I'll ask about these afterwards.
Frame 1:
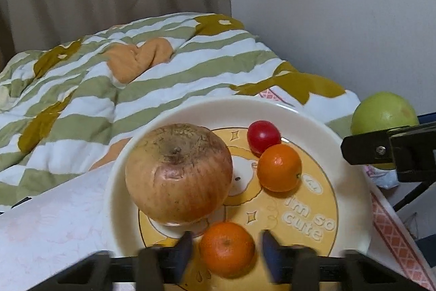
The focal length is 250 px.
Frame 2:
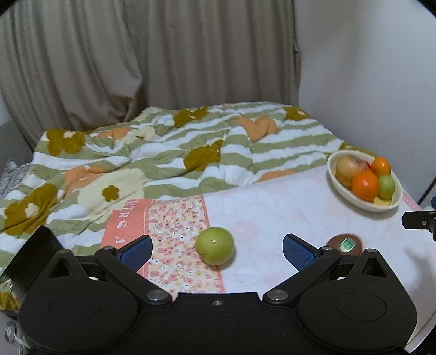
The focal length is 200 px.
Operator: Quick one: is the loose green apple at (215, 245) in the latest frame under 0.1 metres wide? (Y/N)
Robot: Y.
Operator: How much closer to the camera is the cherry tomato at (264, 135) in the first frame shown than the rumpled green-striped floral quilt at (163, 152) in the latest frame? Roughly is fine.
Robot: 0.62 metres.
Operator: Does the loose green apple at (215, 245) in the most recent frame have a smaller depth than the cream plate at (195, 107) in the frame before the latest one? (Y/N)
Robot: N.
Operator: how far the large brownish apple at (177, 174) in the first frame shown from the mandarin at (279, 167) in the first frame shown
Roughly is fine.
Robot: 0.08 metres.
